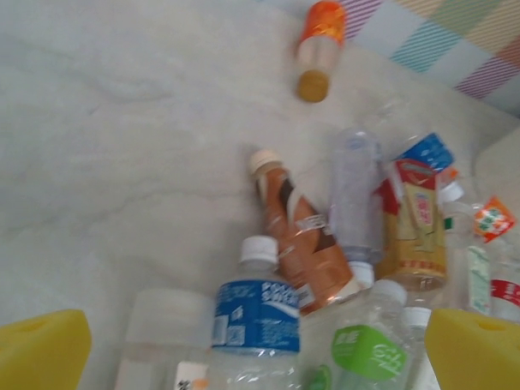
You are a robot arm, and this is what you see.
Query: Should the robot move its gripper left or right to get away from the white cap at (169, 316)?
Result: right
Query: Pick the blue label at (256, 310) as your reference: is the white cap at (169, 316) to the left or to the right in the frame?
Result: left
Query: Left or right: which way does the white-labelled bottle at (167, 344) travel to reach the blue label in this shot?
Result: right
